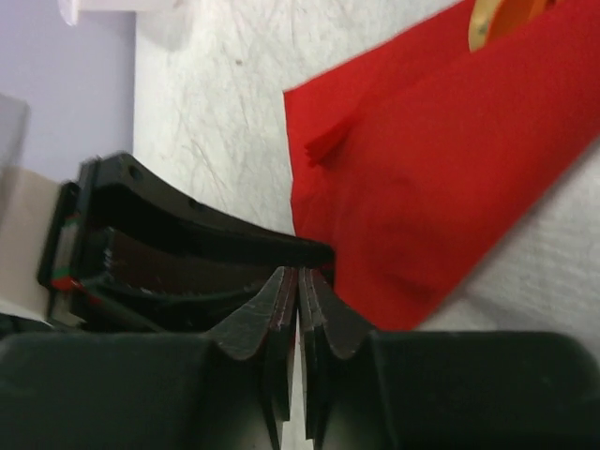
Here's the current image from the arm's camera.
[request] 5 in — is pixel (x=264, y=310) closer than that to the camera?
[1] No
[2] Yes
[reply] [2]
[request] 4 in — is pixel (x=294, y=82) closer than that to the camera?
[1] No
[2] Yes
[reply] [1]
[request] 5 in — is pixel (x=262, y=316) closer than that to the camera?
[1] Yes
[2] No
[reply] [1]
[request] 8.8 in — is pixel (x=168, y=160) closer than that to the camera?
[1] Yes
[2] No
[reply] [2]
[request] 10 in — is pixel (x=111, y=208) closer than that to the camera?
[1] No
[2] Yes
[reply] [2]
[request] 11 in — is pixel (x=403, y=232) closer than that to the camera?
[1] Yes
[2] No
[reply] [1]
